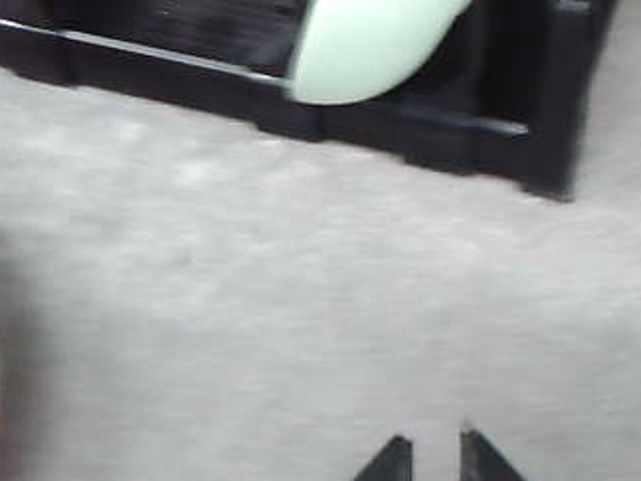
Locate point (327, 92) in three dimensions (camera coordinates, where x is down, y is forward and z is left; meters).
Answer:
(-0.036, 0.221, -0.002)

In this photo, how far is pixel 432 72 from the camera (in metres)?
0.258

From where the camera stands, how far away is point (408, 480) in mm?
114

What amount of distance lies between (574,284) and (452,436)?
5.7 centimetres

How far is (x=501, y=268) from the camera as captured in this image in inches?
10.13

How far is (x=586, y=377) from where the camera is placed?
0.772ft

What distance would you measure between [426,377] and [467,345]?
0.015 metres

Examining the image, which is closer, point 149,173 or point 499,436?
point 499,436

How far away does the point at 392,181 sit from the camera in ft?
0.920

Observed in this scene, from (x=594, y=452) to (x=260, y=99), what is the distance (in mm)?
149

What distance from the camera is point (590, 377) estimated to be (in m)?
0.235

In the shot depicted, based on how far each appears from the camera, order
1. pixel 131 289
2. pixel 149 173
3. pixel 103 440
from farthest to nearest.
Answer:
pixel 149 173, pixel 131 289, pixel 103 440

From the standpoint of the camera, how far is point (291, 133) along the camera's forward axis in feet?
0.965

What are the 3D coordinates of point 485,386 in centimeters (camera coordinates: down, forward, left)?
(4.0, 23.9, -4.5)

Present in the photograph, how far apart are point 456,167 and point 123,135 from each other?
0.369 ft

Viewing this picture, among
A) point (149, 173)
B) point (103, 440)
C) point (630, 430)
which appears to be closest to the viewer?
point (630, 430)

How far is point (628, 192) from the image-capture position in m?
0.264

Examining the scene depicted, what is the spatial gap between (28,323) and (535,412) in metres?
0.149

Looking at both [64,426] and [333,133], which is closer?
[64,426]

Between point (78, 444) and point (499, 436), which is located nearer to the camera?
point (499, 436)

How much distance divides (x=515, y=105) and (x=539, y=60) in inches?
0.58

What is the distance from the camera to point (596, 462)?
22.3 cm

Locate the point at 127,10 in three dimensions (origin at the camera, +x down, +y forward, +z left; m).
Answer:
(-0.082, 0.331, 0.068)
